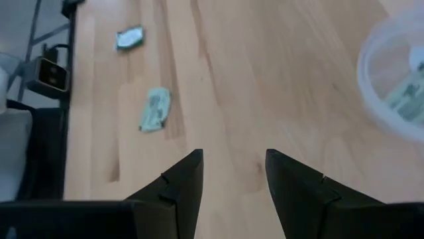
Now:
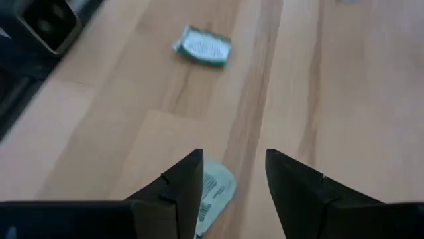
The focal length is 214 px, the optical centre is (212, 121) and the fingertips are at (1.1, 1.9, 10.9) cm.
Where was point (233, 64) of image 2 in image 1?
[148, 36]
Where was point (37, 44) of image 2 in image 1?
[54, 90]
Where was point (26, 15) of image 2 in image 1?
[41, 79]
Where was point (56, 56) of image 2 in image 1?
[66, 92]
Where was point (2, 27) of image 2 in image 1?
[32, 89]
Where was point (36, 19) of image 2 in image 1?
[47, 79]
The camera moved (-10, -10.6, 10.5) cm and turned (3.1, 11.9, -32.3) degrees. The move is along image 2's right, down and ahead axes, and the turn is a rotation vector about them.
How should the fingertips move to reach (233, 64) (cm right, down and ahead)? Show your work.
Match in image 1: (148, 36)
Lens distortion: small
Without the rotation = (148, 36) rotated by (-3.1, -11.9, 32.3) degrees = (157, 10)
Shift in x = 157 - 233 = -76 px
Pixels from centre = 157 - 212 = -55 px
Depth = (focal length × move right - pixels from centre × move ahead) / shift = (214 × (-10) - (-55) × 10.5) / (-76) = (-2140 - (-577.5)) / (-76) = -1562.5 / (-76) = 20.6 cm
Right of the camera = (x - centre x) × depth / focal length = (233 - 212) × 20.6 / 214 = 2.0 cm
Down from the camera = (y - centre y) × depth / focal length = (64 - 121) × 20.6 / 214 = -5.5 cm
Offset = (right, down, depth) - fingertips = (2.0, -5.5, 20.6) - (1.1, 1.9, 10.9) = (0.9, -7.4, 9.7) cm
Between the fingers? no
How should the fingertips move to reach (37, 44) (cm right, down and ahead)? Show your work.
Match in image 1: (54, 90)
Lens distortion: small
Without the rotation = (54, 90) rotated by (-3.1, -11.9, 32.3) degrees = (27, -9)
Shift in y = -9 - 44 = -53 px
Pixels from centre = -9 - 121 = -130 px
Depth = (focal length × move down - pixels from centre × move ahead) / shift = (214 × (-10.6) - (-130) × 10.5) / (-53) = (-2268.4 - (-1365)) / (-53) = -903.4 / (-53) = 17.0 cm
Right of the camera ≈ -14.1 cm
Down from the camera ≈ -6.2 cm
Offset = (right, down, depth) - fingertips = (-14.1, -6.2, 17.0) - (1.1, 1.9, 10.9) = (-15.2, -8.1, 6.1) cm
Between the fingers? no
